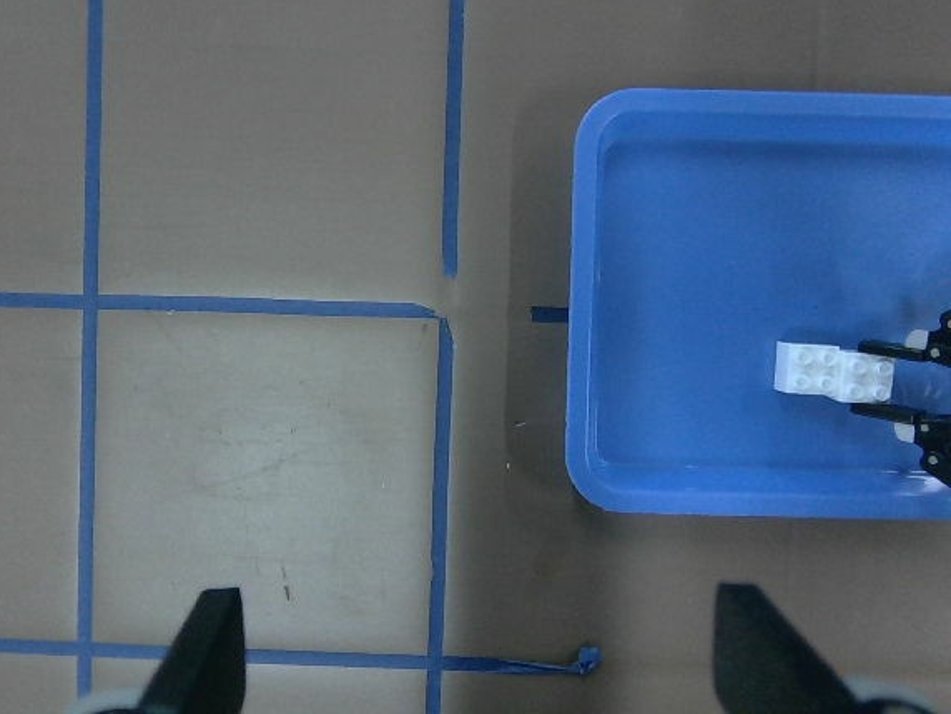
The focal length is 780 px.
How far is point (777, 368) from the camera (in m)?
0.51
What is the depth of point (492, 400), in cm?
51.9
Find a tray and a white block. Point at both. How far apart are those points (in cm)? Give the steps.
Tray: pixel (745, 222), depth ~ 50.3 cm
White block: pixel (848, 376), depth ~ 48.3 cm
Gap across the image ~ 11.3 cm
Depth gap = 50.3 - 48.3 = 2.0 cm
Distance = sqrt(gap across the image**2 + depth gap**2) = sqrt(11.3**2 + 2.0**2) = 11.5 cm
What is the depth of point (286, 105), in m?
0.50
